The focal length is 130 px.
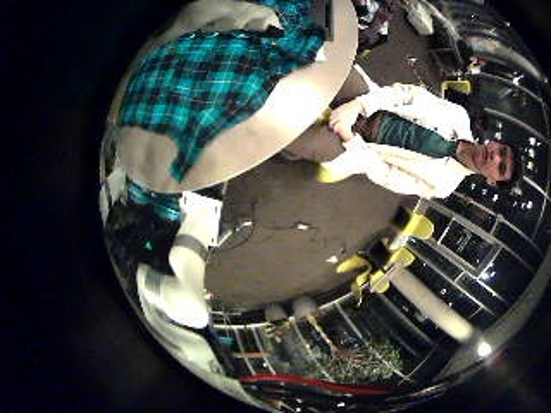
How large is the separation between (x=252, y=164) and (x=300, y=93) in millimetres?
202

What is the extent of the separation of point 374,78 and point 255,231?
6.456ft

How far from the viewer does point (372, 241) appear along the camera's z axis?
2.409 m

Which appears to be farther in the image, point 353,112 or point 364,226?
point 364,226

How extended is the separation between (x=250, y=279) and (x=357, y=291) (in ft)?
5.386

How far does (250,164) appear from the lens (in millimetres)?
272

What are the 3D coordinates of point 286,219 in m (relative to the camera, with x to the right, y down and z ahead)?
(-0.448, 0.382, 1.248)

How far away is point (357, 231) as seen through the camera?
1954mm

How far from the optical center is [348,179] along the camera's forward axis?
145.6cm

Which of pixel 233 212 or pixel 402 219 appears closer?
pixel 233 212

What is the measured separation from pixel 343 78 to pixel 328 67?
0.052m

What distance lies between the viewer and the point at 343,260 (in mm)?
2144

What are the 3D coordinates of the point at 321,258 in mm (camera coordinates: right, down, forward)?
(-147, 1181, 1797)

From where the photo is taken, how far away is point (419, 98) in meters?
0.456

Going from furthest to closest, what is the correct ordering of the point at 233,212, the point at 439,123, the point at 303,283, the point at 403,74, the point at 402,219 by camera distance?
the point at 402,219, the point at 303,283, the point at 403,74, the point at 233,212, the point at 439,123

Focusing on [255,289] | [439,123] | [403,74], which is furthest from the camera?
[255,289]

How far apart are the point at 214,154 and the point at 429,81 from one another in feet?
9.658

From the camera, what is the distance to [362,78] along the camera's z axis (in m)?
0.502

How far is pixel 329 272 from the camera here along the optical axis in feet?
6.921

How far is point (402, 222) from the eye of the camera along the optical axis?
229.2cm

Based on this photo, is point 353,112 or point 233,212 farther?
point 233,212

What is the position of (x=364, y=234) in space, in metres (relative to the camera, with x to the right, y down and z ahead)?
(0.580, 0.920, 2.110)

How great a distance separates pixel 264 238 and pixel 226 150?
1.266m
